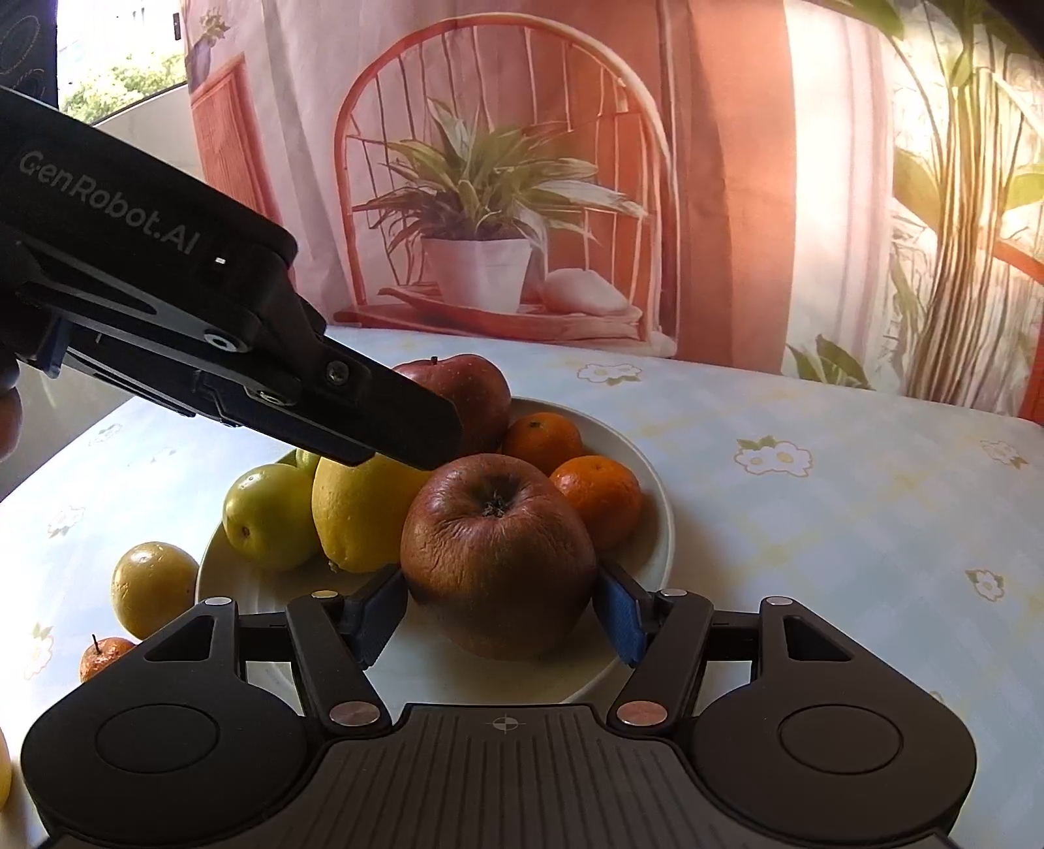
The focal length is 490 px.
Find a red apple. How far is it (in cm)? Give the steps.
Pixel: (477, 392)
Opposite edges: (439, 359), (500, 443)
Size in pixels = √((500 - 439)² + (443 - 359)²) = 104 px
Real size ≈ 4.9 cm
Distance from the camera = focal length · real size / size in pixels = 490 · 4.9 / 104 = 23.1 cm
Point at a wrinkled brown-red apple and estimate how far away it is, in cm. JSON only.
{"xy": [500, 556], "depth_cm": 11.6}
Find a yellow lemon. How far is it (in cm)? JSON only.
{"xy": [363, 513], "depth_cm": 17.4}
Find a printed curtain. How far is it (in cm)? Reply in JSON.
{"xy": [490, 196], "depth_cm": 45.6}
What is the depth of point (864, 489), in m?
0.205
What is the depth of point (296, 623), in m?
0.081
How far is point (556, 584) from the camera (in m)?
0.117
